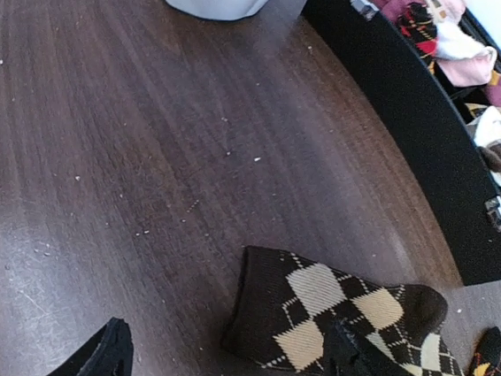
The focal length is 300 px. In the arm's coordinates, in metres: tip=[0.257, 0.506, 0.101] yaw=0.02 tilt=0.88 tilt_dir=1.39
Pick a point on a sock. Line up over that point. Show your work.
Sock: at (293, 296)
Where the gripper would land: (195, 323)
Offset right in the image ≈ 0.061 m
Offset up in the image ≈ 0.016 m
Image right, in the arm's axes = (cos(yaw), sin(yaw)) = (cos(0.02), sin(0.02)) = (1.000, 0.020)
Image up, in the arm's axes = (-sin(yaw), cos(yaw)) = (-0.020, 1.000)
Move = offset right × image right + offset up × image up = 0.061 × (1.000, 0.020) + 0.016 × (-0.020, 1.000) = (0.061, 0.017) m
Target = tip + move = (0.257, 0.506) + (0.061, 0.017) = (0.318, 0.523) m
Distance to move = √(0.061² + 0.017²) = 0.063 m
Lined up before the move (within 0.02 m)? 0.063 ≥ 0.02, so no
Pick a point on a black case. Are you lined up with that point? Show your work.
Black case: at (415, 102)
Where the gripper would land: (195, 323)
Offset right in the image ≈ 0.183 m
Offset up in the image ≈ 0.162 m
Image right, in the arm's axes = (cos(yaw), sin(yaw)) = (cos(0.02), sin(0.02)) = (1.000, 0.020)
Image up, in the arm's axes = (-sin(yaw), cos(yaw)) = (-0.020, 1.000)
Move = offset right × image right + offset up × image up = 0.183 × (1.000, 0.020) + 0.162 × (-0.020, 1.000) = (0.180, 0.166) m
Target = tip + move = (0.257, 0.506) + (0.180, 0.166) = (0.437, 0.672) m
Distance to move = √(0.180² + 0.166²) = 0.245 m
Lined up (within 0.02 m)? 0.245 ≥ 0.02, so no
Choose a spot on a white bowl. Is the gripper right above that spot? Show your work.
White bowl: at (203, 2)
Where the gripper would land: (195, 323)
Offset right in the image ≈ -0.006 m (measured parallel to the ground, though from here the point appears right of the landing spot)
Offset up in the image ≈ 0.252 m
Image right, in the arm's axes = (cos(yaw), sin(yaw)) = (cos(0.02), sin(0.02)) = (1.000, 0.020)
Image up, in the arm's axes = (-sin(yaw), cos(yaw)) = (-0.020, 1.000)
Move = offset right × image right + offset up × image up = -0.006 × (1.000, 0.020) + 0.252 × (-0.020, 1.000) = (-0.011, 0.252) m
Target = tip + move = (0.257, 0.506) + (-0.011, 0.252) = (0.246, 0.758) m
Distance to move = √((-0.011)² + 0.252²) = 0.252 m
Lined up (within 0.02 m)? 0.252 ≥ 0.02, so no
